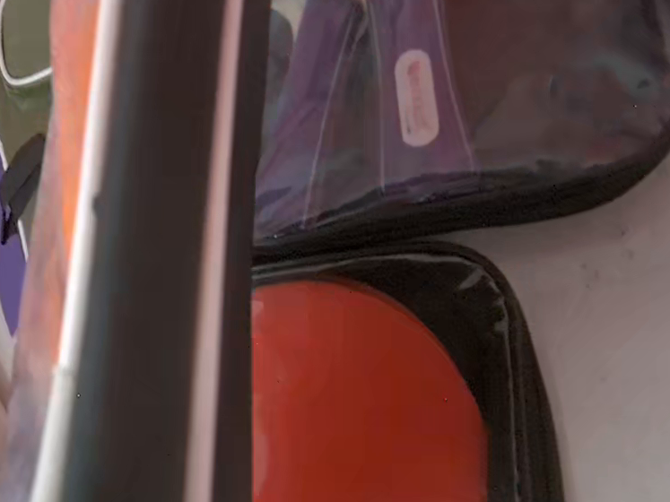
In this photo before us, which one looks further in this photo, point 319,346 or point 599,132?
point 319,346

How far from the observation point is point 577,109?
243 mm

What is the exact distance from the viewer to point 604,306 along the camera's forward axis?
0.836ft

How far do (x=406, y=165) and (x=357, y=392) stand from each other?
0.281 feet

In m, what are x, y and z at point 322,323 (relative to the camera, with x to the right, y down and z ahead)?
(-0.007, 0.029, 0.269)

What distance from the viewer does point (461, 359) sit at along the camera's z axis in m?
0.258

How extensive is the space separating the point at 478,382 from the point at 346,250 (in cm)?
6.9

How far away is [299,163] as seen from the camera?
0.276m

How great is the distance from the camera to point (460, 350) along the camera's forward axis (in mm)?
259

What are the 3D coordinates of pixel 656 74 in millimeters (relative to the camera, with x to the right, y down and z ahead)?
(93, -48, 241)

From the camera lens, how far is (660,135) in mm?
236

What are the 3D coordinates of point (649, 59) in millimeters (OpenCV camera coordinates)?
(92, -53, 243)

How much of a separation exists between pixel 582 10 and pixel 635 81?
0.030 meters

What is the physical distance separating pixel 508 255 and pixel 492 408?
58mm

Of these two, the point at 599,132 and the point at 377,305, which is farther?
the point at 377,305

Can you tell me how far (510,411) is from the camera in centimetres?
24.7

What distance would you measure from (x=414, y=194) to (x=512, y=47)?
0.056 metres

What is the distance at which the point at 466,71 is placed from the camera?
25.4cm

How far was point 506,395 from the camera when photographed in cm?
24.9
